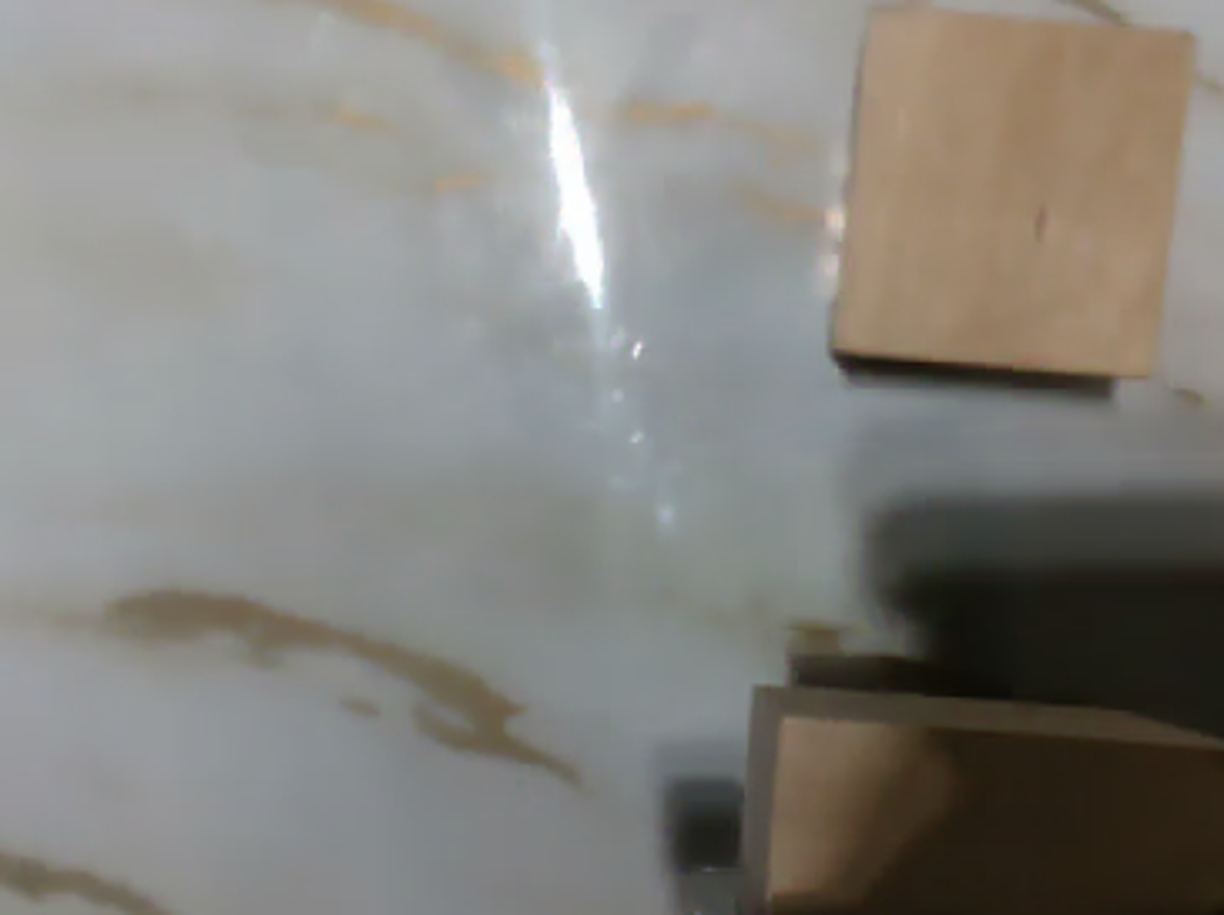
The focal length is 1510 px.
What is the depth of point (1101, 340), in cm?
27.4
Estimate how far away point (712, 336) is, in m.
0.330
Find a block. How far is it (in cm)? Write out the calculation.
Position in the image: (1014, 112)
Edge pixels: (852, 179), (1173, 211)
Size in pixels = sqrt((1173 - 852)^2 + (211 - 179)^2) = 323 px
Physical size ≈ 5.7 cm
Distance = focal length * physical size / size in pixels = 1510 * 5.7 / 323 = 26.6 cm
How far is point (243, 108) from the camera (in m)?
0.321
